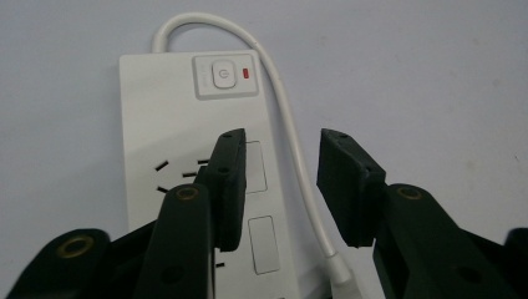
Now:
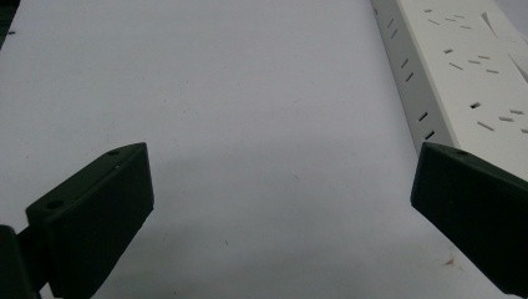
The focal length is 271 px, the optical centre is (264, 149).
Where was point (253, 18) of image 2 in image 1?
out of view
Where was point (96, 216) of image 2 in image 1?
on the gripper
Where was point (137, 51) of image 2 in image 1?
out of view
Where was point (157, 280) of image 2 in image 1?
out of view
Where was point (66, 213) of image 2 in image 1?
on the gripper
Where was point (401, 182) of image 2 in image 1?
out of view
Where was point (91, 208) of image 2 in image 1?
on the gripper
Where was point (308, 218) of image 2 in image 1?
out of view
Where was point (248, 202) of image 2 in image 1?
out of view
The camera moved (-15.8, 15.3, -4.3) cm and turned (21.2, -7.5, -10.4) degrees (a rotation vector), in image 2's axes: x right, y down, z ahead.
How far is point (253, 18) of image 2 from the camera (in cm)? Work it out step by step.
Match in image 1: out of view, so can't triangulate
Depth ≈ 19.6 cm
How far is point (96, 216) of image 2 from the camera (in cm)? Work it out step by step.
Match in image 1: it moves with the camera, so can't triangulate
Depth ≈ 6.4 cm
